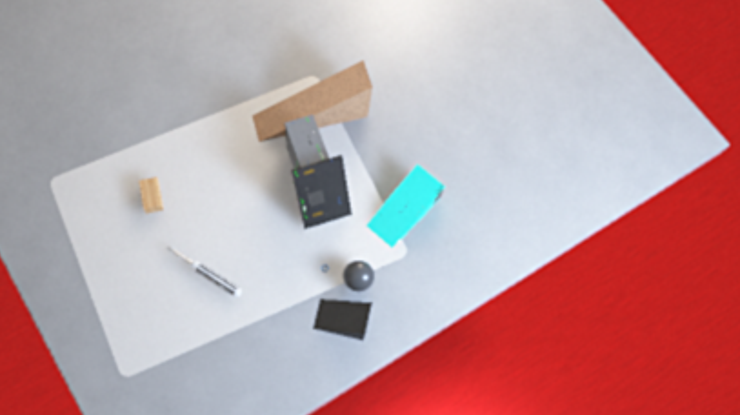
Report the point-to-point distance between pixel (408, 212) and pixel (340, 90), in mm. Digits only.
194
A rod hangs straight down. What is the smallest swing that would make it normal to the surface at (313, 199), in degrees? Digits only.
58
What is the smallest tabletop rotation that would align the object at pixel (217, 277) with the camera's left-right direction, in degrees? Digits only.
31
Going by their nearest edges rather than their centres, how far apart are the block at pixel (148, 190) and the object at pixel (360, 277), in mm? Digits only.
268
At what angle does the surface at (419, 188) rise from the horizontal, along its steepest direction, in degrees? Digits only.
23
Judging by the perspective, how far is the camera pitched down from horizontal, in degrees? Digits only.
68
